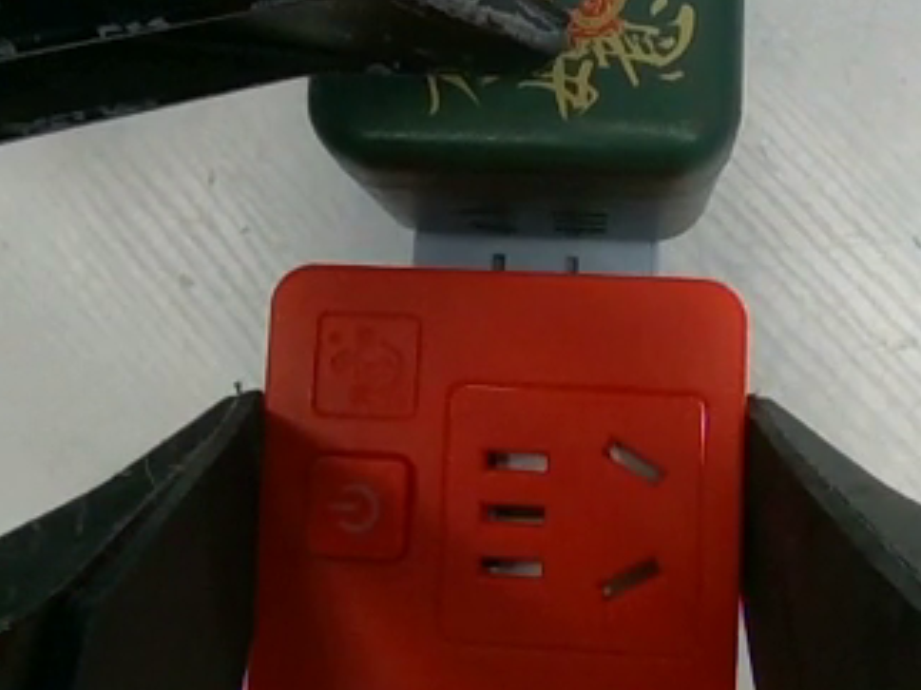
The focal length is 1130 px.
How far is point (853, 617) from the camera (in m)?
0.093
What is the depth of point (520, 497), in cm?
13.3
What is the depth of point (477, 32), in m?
0.124
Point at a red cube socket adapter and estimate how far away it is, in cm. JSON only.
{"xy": [503, 491], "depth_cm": 13.3}
